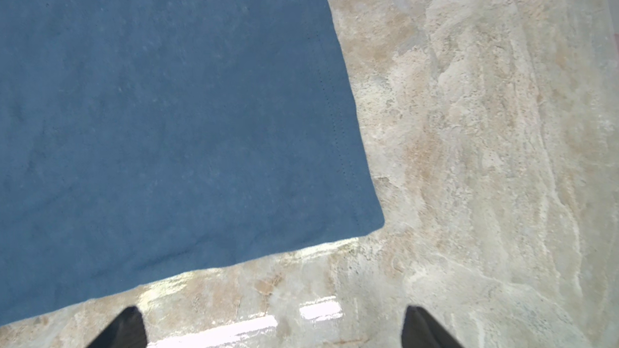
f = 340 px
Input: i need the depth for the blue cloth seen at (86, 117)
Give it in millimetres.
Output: 216 mm
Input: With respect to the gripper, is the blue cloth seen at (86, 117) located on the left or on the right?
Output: left
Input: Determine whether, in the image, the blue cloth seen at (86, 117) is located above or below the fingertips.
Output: above
